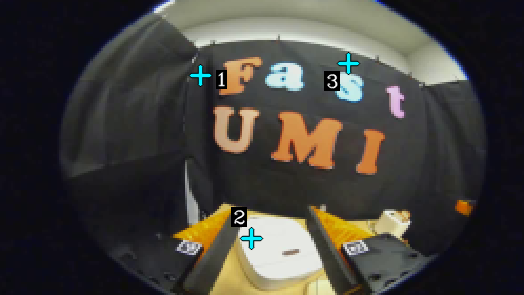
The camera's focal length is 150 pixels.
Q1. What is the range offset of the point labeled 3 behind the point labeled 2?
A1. 0.344 meters

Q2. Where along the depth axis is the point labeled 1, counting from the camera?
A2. 0.892 meters

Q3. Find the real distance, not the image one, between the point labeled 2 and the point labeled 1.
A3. 1.163 meters

